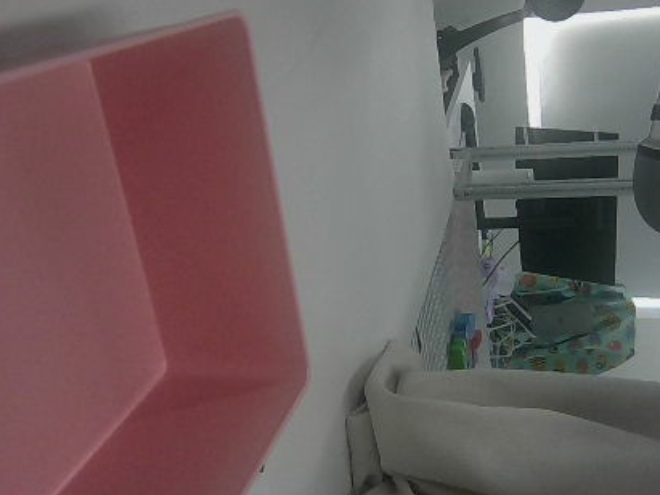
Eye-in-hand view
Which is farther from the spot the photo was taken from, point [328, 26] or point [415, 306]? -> point [415, 306]
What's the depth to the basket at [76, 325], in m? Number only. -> 0.431
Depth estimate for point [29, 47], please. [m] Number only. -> 0.402
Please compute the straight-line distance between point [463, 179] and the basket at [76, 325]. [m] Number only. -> 1.417
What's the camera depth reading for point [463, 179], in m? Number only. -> 1.755
